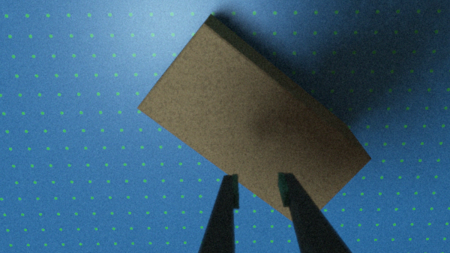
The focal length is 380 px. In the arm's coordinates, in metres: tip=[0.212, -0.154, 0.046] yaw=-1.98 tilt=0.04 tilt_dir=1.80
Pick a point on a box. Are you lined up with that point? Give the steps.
Box: pixel (253, 118)
Going straight down, the gripper lands at: (253, 136)
Gap right in the picture ≈ 0.000 m
Gap up in the picture ≈ 0.009 m
Picture right, in the arm's axes = (cos(yaw), sin(yaw)) = (cos(-1.98), sin(-1.98)) = (-0.398, -0.917)
Picture up, in the arm's axes = (-sin(yaw), cos(yaw)) = (0.917, -0.398)
Move = gap right × picture right + gap up × picture up = 0.000 × (-0.398, -0.917) + 0.009 × (0.917, -0.398) = (0.008, -0.004) m
Goal = tip + move = (0.212, -0.154) + (0.008, -0.004) = (0.220, -0.158) m
Length of the move = √(0.008² + (-0.004)²) = 0.009 m
Lined up (within 0.02 m)? 0.009 < 0.02, so yes
